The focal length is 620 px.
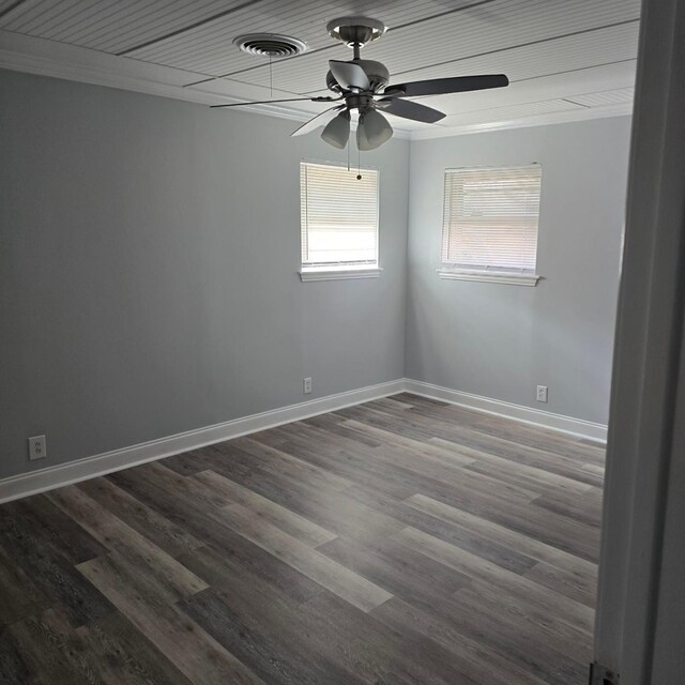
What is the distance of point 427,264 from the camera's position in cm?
568

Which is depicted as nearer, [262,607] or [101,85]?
[262,607]

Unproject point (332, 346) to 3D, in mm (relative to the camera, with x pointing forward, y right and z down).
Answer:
(5320, -87, 32)

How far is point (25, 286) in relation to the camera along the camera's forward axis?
3.51 metres

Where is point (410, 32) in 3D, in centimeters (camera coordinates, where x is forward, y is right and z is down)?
(278, 31, -139)

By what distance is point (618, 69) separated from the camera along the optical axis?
335 cm

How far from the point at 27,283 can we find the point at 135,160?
3.33 feet

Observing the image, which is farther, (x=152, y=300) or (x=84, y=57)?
(x=152, y=300)

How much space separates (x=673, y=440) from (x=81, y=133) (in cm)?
388

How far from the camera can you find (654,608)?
1.49 feet

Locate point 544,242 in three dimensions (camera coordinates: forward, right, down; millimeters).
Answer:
(4824, 1573, -780)

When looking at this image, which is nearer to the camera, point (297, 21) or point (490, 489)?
point (297, 21)

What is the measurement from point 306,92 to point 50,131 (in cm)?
161

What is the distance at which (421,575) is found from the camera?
2.87 metres

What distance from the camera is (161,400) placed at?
13.9 ft

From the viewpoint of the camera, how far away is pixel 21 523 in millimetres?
3297

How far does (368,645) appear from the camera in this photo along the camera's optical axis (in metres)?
2.38

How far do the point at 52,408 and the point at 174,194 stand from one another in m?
1.56

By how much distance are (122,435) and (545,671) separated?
2899 mm

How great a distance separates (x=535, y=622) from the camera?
2.53m

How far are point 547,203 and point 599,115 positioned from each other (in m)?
0.71

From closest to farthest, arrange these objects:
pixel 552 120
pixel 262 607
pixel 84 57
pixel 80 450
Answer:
pixel 262 607, pixel 84 57, pixel 80 450, pixel 552 120

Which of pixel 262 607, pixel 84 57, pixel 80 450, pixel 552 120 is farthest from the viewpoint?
pixel 552 120
